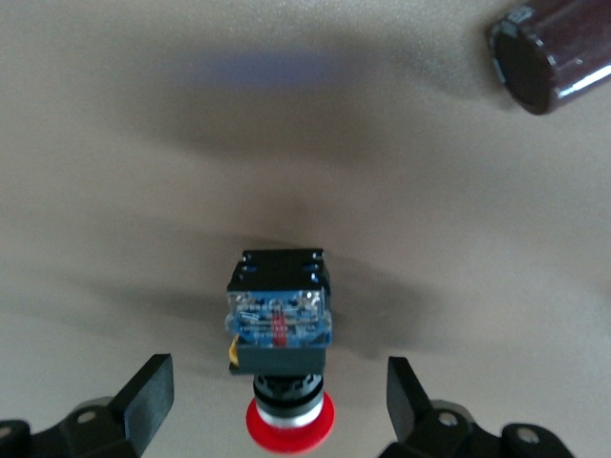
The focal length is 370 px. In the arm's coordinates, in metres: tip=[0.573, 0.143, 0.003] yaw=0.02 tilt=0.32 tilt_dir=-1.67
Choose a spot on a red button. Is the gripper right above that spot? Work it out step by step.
Red button: pixel (281, 335)
Spot straight below the gripper: (283, 364)
Error right in the image ~ 0.003 m
Error up in the image ~ 0.036 m
Image right, in the arm's axes = (cos(yaw), sin(yaw)) = (cos(0.02), sin(0.02)) = (1.000, 0.020)
Image up, in the arm's axes = (-sin(yaw), cos(yaw)) = (-0.020, 1.000)
Move = error right * image right + error up * image up = 0.003 * (1.000, 0.020) + 0.036 * (-0.020, 1.000) = (0.002, 0.036) m
Goal = tip + move = (0.573, 0.143) + (0.002, 0.036) = (0.575, 0.179) m
Distance to move = sqrt(0.002**2 + 0.036**2) = 0.036 m
Lined up (within 0.02 m)? 0.036 >= 0.02, so no
